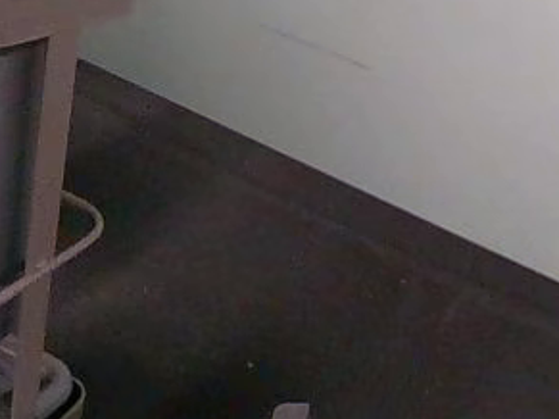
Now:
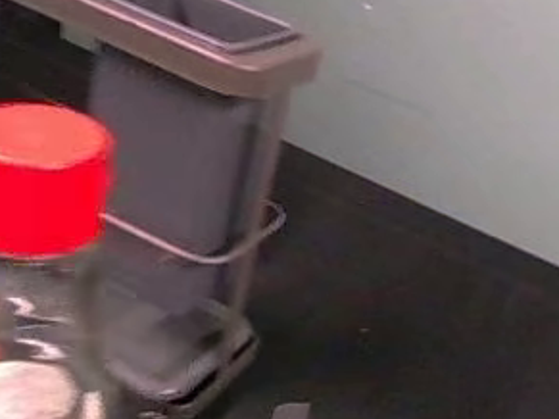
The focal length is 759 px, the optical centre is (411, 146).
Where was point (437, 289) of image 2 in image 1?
[356, 298]
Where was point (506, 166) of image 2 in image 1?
[449, 128]
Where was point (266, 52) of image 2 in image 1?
out of view
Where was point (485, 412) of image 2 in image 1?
out of view
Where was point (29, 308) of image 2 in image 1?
out of view
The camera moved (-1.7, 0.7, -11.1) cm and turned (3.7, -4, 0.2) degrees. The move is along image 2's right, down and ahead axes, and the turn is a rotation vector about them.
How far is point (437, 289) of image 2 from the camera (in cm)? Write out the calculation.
In image 1: (356, 298)
Lens distortion: small
Without the rotation = (356, 298) rotated by (-3.7, 4, -0.2) degrees = (409, 349)
Shift in y = 349 - 289 = 60 px
Pixels from centre = 349 - 146 = 203 px
Depth = (focal length * move down - pixels from centre * move ahead) / shift = (759 * 0.7 - 203 * (-11.1)) / 60 = (531.3 - (-2253.3)) / 60 = 2784.6 / 60 = 46.4 cm
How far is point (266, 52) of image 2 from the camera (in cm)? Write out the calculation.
In image 1: out of view, so can't triangulate
Depth by eye ≈ 27.1 cm
